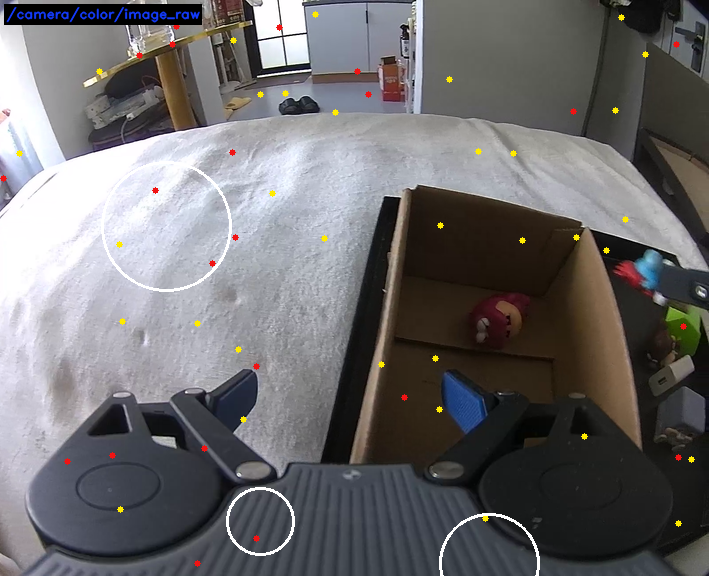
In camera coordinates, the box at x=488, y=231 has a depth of 9.5 in.
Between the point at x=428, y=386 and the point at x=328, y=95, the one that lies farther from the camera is the point at x=328, y=95.
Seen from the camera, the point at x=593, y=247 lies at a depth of 7.8 in.
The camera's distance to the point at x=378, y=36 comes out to 79.1 in.
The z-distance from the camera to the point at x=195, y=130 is 26.1 in.
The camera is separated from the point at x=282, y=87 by 93.8 in.
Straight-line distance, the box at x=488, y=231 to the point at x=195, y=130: 28.7 in.
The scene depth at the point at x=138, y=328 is 11.6 in.
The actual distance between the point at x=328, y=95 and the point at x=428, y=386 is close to 97.2 in.
